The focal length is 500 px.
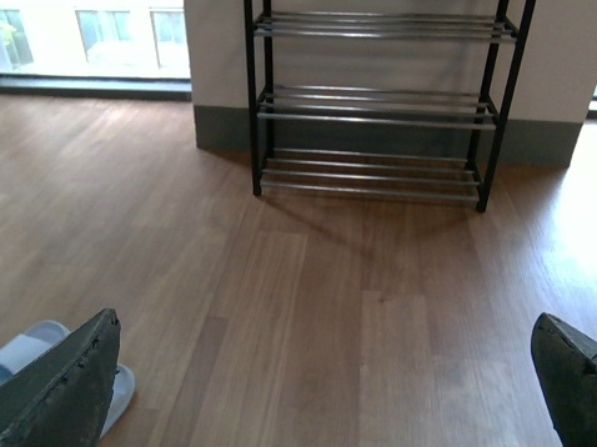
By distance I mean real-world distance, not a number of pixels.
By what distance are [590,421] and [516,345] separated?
0.748 meters

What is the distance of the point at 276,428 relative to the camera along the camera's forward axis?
647 mm

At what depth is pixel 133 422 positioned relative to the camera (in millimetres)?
648

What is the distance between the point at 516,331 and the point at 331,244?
0.359m

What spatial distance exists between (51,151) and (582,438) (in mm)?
1414

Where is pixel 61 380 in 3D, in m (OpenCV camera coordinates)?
(-0.037, 0.024, 0.076)

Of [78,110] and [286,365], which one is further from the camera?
[78,110]

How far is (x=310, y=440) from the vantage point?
63.4cm

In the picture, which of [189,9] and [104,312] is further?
[189,9]

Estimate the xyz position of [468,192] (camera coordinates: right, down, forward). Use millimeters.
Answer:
(389, -70, 1144)

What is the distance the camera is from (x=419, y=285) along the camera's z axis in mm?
874

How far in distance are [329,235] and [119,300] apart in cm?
41.4

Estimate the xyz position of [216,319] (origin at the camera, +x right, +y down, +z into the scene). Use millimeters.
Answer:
(-132, 154, 801)

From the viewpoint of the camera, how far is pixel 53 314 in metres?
0.800

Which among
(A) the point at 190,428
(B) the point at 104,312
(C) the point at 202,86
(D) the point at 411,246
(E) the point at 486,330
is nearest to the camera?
(B) the point at 104,312

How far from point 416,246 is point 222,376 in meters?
0.459

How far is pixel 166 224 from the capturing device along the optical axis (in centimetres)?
102.2

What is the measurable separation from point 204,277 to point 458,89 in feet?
2.376

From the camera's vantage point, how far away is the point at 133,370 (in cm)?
71.5

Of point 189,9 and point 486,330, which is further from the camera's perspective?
point 189,9

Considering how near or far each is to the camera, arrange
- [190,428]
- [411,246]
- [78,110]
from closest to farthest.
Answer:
[190,428] → [411,246] → [78,110]

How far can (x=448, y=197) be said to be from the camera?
3.551 ft

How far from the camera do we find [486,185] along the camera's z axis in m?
1.058
